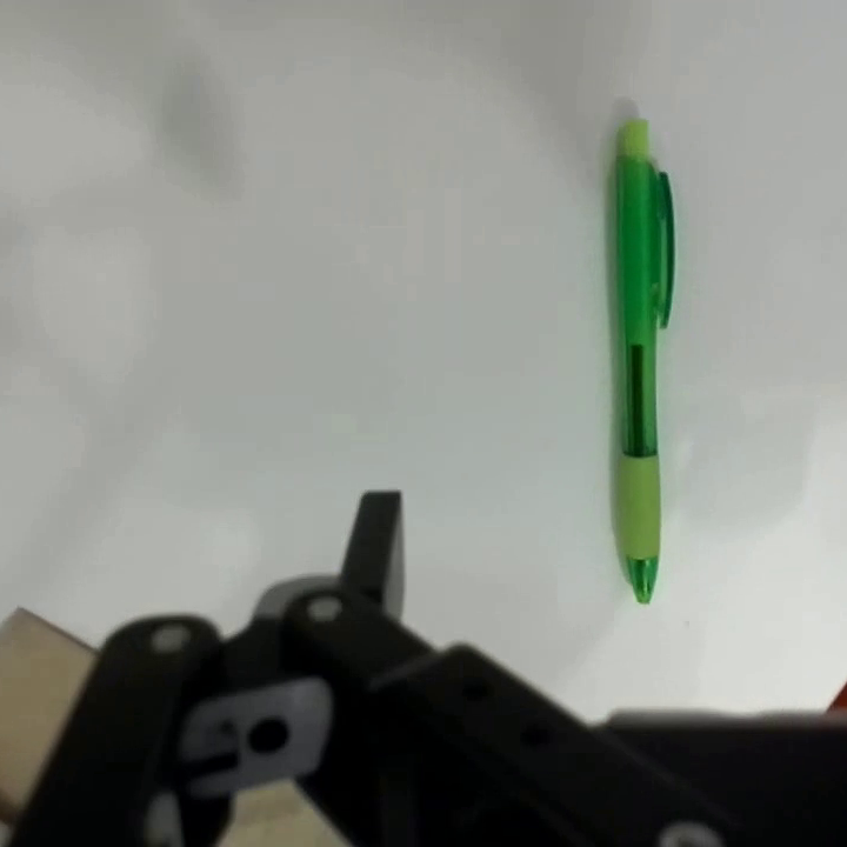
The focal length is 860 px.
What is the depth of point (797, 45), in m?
0.218
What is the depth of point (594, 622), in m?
0.277
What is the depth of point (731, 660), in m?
0.284
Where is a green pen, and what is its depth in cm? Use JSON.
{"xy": [644, 189], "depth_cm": 22.6}
